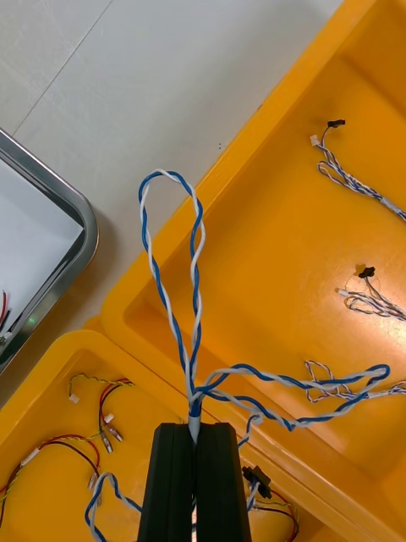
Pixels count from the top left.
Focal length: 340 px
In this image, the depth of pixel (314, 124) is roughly 28.1 cm.
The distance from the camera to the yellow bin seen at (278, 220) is 29.2 cm.
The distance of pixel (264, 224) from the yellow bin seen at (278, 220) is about 1.3 cm.
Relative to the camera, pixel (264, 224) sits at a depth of 29.2 cm.
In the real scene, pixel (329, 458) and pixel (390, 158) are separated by 27.0 cm, point to point.
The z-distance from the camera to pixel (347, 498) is 26.1 cm.
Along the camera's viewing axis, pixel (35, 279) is 29.3 cm out.
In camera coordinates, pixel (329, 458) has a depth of 29.8 cm.
